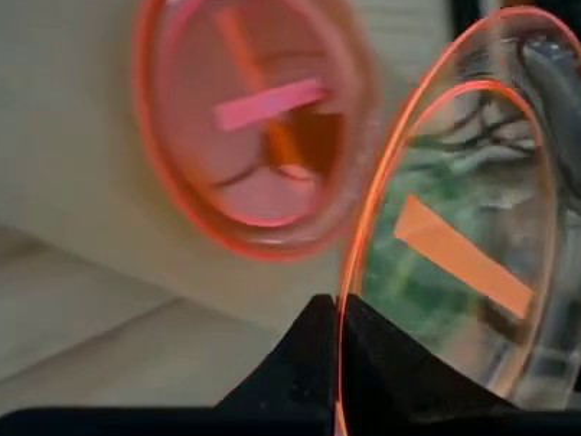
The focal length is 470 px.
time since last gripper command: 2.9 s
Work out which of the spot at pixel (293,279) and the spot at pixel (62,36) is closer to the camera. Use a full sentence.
Between the spot at pixel (293,279) and the spot at pixel (62,36), the one more in the foreground is the spot at pixel (62,36).
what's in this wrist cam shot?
A blurry view of two clear, orange-rimmed rounded containers or covers on a pale surface, with colored strips and other items visible in or through them and dark gripper parts at the bottom.
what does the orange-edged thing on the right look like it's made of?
It looks like clear plastic.
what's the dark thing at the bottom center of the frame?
Looks like part of the gripper
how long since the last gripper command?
It's been 2.9 s since the last gripper command.
